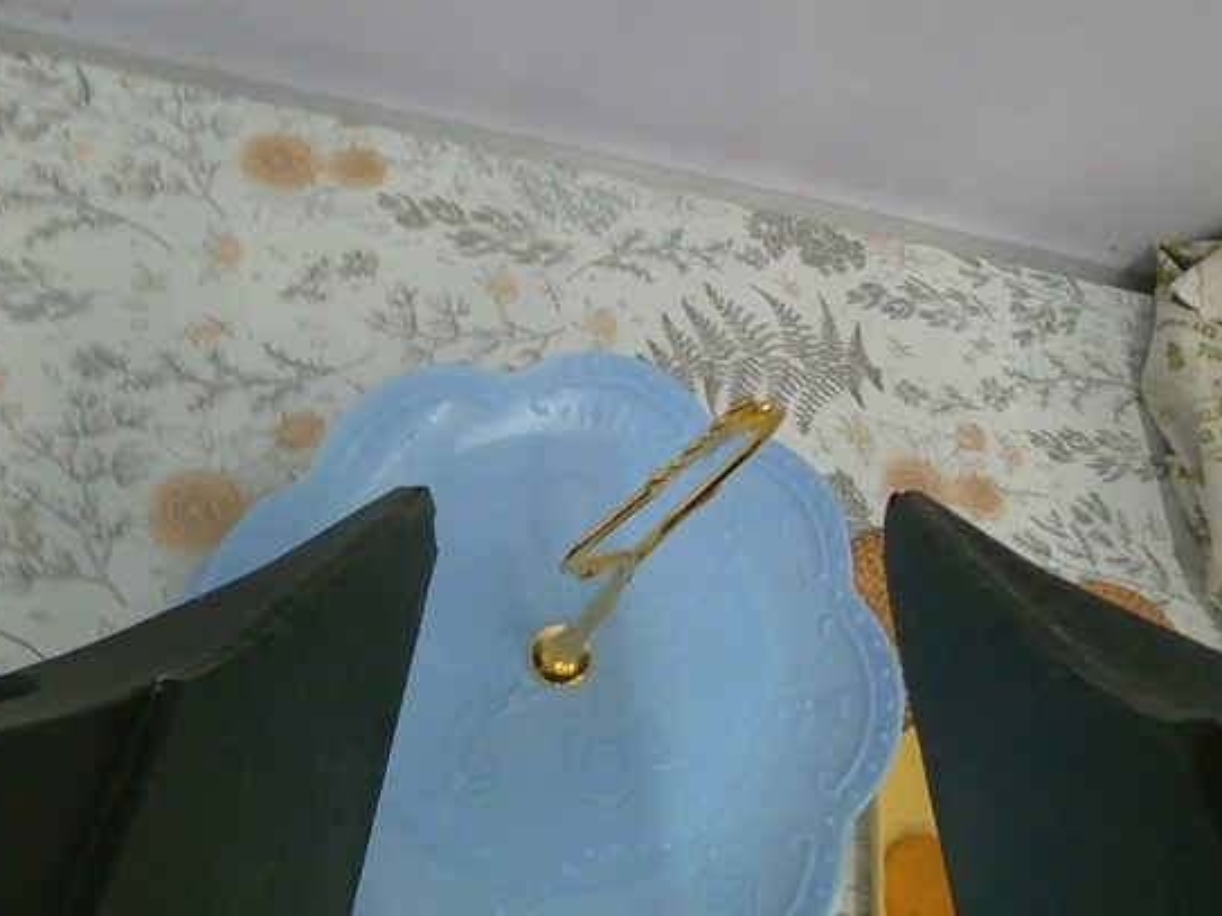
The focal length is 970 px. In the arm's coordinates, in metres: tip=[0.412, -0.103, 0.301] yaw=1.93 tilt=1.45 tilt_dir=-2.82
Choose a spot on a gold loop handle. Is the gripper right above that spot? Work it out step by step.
Gold loop handle: pixel (568, 651)
Going straight down, the gripper lands at: (548, 668)
Gap right in the picture ~ 0.004 m
Gap up in the picture ~ 0.004 m
Picture right, in the arm's axes = (cos(yaw), sin(yaw)) = (cos(1.93), sin(1.93)) = (-0.352, 0.936)
Picture up, in the arm's axes = (-sin(yaw), cos(yaw)) = (-0.936, -0.352)
Move = gap right * picture right + gap up * picture up = 0.004 * (-0.352, 0.936) + 0.004 * (-0.936, -0.352) = (-0.005, 0.002) m
Goal = tip + move = (0.412, -0.103) + (-0.005, 0.002) = (0.407, -0.101) m
Length of the move = sqrt((-0.005)**2 + 0.002**2) = 0.005 m
Lined up (within 0.02 m)? 0.005 < 0.02, so yes
